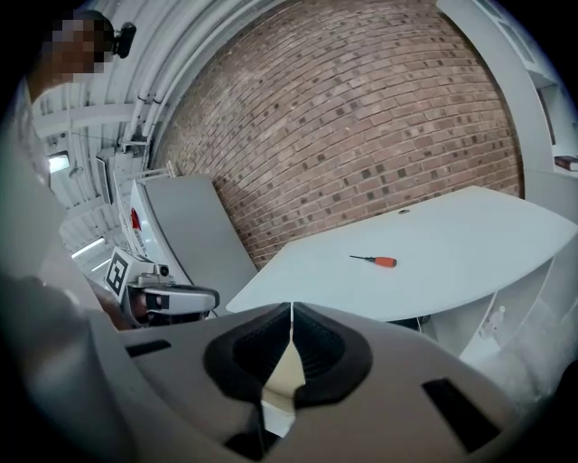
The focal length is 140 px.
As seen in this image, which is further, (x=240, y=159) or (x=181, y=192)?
(x=240, y=159)

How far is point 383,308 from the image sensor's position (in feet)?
0.725

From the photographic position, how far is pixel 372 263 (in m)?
0.362

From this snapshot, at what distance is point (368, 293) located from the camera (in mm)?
276

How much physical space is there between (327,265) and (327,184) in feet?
1.547

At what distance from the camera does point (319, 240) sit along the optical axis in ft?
2.417

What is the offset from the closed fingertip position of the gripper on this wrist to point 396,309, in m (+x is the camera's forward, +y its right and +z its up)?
(0.095, 0.208, -0.090)

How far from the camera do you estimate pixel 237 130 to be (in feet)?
2.574

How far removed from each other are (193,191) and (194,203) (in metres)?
0.092

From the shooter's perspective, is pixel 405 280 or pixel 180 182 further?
pixel 180 182

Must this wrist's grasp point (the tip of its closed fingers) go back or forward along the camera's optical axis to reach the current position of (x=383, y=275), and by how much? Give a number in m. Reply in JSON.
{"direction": "forward", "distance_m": 0.194}

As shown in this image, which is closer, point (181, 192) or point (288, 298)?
point (288, 298)

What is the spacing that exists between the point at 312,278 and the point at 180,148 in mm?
1738

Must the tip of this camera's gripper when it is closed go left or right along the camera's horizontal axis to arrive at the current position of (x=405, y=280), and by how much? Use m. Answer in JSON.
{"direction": "right", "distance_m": 0.266}

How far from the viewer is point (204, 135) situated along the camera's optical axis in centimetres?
89.4

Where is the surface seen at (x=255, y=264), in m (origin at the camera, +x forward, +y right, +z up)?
(1.224, -0.334, -0.275)

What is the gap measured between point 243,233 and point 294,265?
69.7 cm

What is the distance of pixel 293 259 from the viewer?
2.165 feet

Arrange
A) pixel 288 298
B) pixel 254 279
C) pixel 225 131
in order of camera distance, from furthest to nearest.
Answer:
pixel 225 131 → pixel 254 279 → pixel 288 298

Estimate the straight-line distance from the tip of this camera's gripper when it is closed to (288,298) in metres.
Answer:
0.324

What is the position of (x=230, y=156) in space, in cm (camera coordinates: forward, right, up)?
(88.7, -45.0, 58.1)

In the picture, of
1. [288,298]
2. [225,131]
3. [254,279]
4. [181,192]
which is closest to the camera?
[288,298]

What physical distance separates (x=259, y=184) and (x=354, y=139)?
2.086 ft

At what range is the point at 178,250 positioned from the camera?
646 millimetres

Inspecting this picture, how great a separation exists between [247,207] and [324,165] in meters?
0.633

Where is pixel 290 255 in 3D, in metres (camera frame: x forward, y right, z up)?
(0.733, -0.004, -0.112)

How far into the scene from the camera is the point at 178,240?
0.660m
